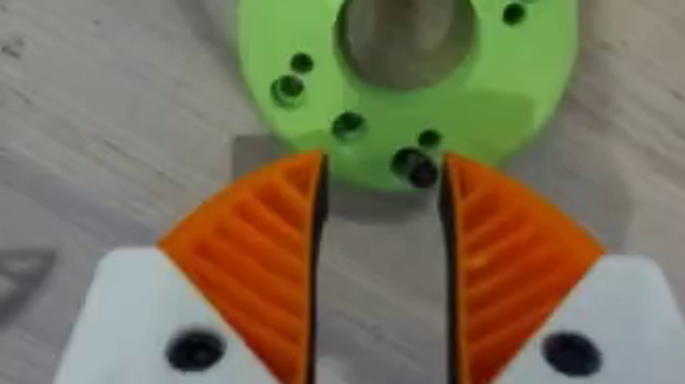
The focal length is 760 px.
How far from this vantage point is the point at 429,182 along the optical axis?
212mm

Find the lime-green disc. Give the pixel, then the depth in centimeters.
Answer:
(404, 17), 21.3 centimeters

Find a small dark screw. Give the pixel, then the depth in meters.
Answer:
(414,172), 0.213 meters

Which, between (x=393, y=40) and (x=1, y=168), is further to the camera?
(x=1, y=168)

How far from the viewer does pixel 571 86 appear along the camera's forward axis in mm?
220

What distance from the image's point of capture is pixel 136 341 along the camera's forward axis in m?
0.137

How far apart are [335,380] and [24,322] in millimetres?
104

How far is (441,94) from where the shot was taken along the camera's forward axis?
207mm

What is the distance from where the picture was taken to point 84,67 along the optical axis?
22.7 cm

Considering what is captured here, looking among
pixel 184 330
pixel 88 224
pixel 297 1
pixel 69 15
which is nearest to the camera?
pixel 184 330

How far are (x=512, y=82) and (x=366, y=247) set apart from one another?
7.1cm

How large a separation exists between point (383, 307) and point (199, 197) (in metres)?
0.068

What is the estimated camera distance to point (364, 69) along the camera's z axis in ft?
0.711

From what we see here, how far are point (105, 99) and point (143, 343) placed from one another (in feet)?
0.371

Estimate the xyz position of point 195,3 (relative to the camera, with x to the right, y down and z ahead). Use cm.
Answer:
(-4.2, -5.5, 21.8)

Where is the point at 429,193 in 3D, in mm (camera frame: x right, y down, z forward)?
(26, 0, 233)

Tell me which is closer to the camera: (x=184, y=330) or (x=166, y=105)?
(x=184, y=330)

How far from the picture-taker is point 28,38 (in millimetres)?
225

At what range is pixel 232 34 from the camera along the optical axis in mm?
220
